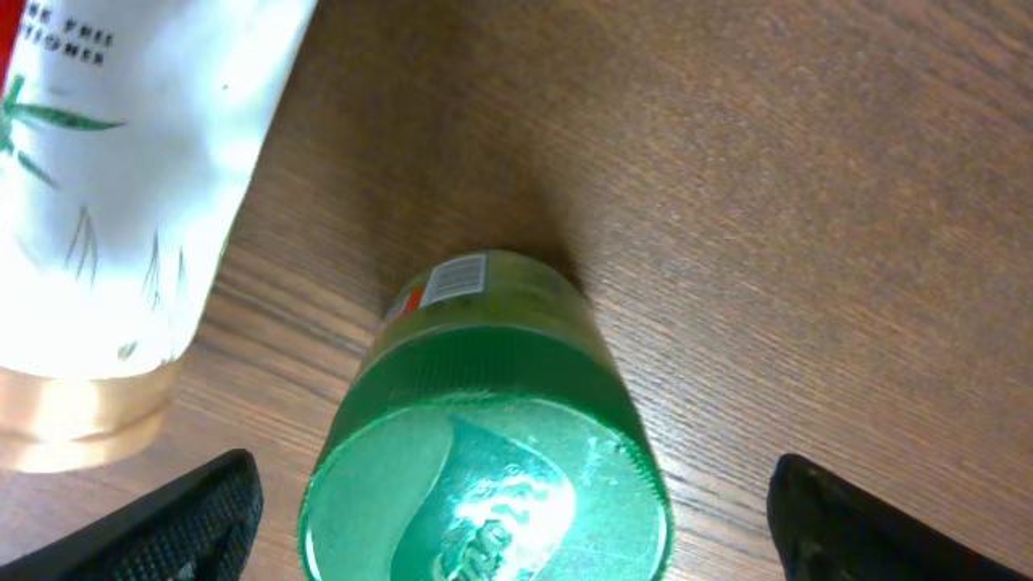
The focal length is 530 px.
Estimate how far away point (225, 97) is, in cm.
12.1
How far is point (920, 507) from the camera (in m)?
0.200
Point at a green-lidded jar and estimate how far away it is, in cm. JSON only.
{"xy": [483, 483], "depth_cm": 8.4}
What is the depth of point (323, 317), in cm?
16.4
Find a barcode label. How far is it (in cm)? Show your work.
Location: (457, 278)
Endpoints: (427, 286), (486, 270)
Span in the image = √((486 − 427)² + (286 − 270)²) = 61 px
Real span ≈ 1.6 cm
Distance from the camera = focal length × real span ÷ span in the image = 530 × 1.6 ÷ 61 = 13.9 cm
